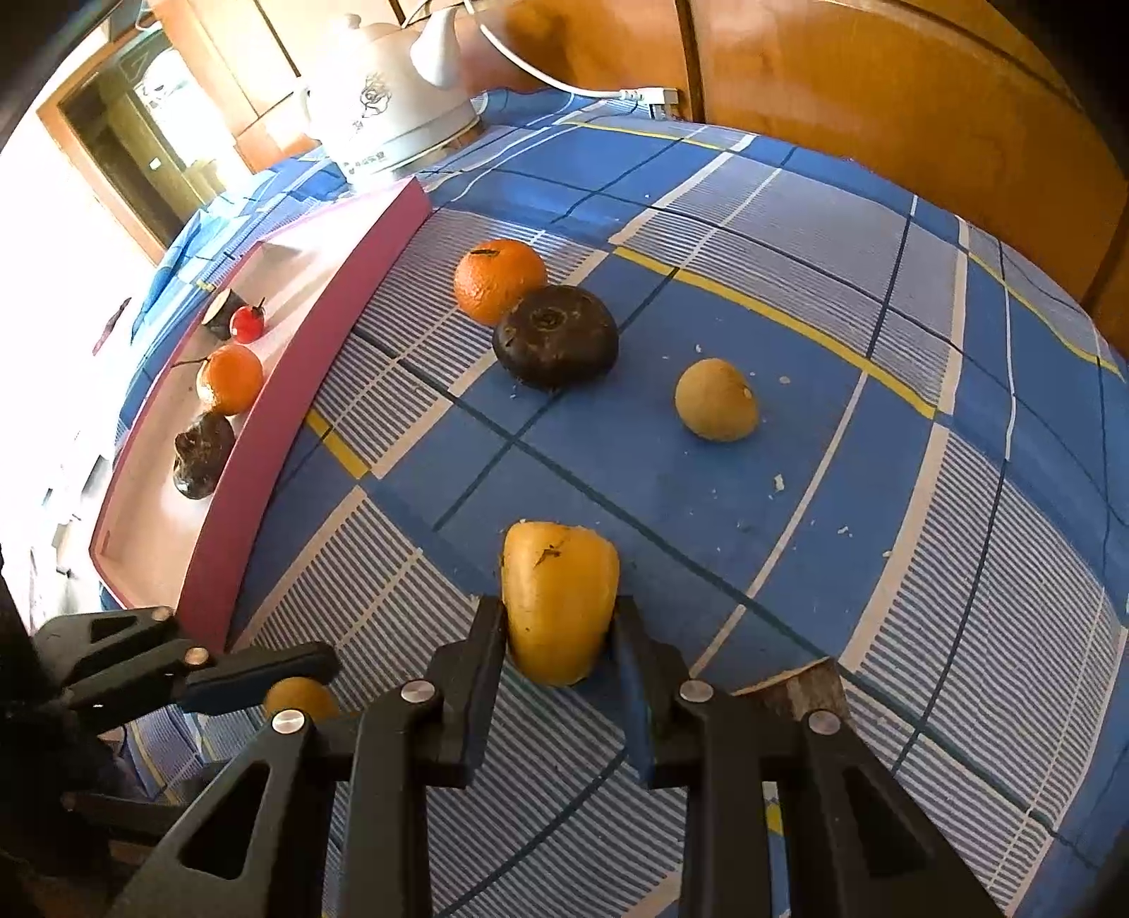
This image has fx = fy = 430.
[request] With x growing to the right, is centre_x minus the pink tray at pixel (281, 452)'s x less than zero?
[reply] no
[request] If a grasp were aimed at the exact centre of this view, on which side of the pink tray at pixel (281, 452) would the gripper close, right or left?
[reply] right
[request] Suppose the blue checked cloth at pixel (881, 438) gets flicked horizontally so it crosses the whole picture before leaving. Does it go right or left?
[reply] left
